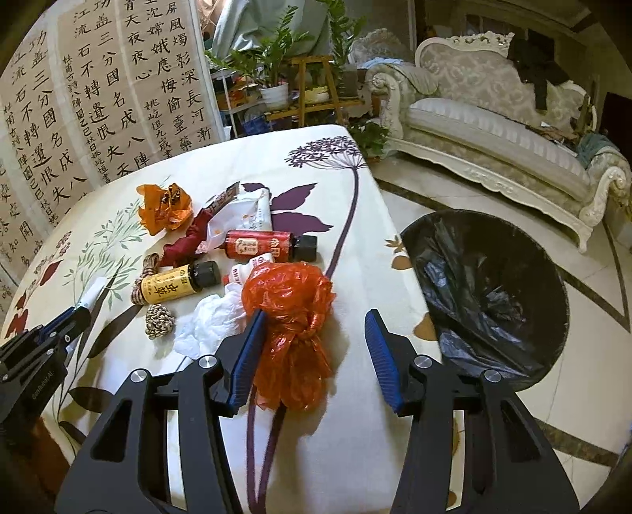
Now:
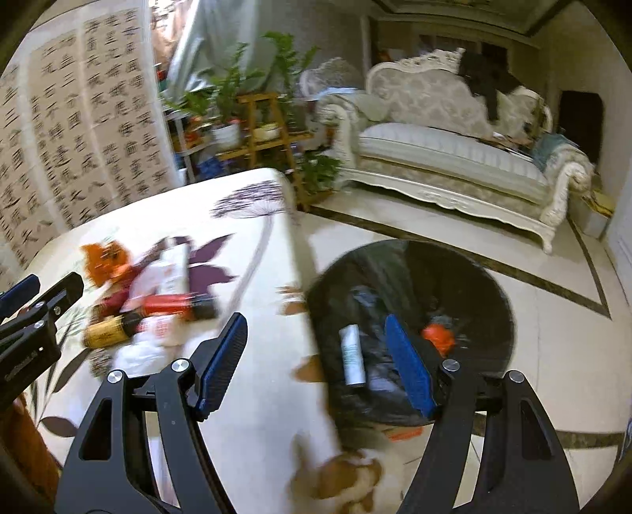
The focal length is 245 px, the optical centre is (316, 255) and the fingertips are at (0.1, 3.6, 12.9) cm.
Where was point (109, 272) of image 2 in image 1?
[169, 216]
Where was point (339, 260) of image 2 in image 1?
[414, 224]
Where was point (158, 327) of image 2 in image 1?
[255, 265]
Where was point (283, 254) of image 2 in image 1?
[380, 207]
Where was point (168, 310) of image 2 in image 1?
[260, 249]
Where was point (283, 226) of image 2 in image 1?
[370, 180]
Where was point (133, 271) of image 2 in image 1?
[202, 215]
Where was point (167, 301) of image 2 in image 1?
[259, 238]
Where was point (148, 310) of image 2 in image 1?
[231, 253]
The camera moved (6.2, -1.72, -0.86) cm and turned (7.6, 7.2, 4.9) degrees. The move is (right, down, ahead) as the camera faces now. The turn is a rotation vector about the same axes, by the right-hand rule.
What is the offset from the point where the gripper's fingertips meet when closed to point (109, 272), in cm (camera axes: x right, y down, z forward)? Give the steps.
Match in image 1: (169, 216)
Lens distortion: too large to triangulate
Depth: about 21.2 cm
Right of the camera: about -24.8 cm
Down from the camera: about 2.0 cm
From the fingertips = (right, down, depth) - fingertips = (-24.8, 2.0, 21.2) - (0.1, 3.6, 12.9) = (-24.9, -1.6, 8.3) cm
Between the fingers? no
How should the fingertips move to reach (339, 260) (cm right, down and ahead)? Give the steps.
Match in image 1: (414, 224)
Lens distortion: too large to triangulate
Depth: about 34.6 cm
Right of the camera = (x - centre x) * depth / focal length = (339 - 316) * 34.6 / 245 = 3.2 cm
Down from the camera = (y - centre y) * depth / focal length = (260 - 255) * 34.6 / 245 = 0.7 cm
From the fingertips = (right, down, depth) - fingertips = (3.2, 0.7, 34.6) - (0.1, 3.6, 12.9) = (3.1, -2.9, 21.7) cm
Between the fingers? no
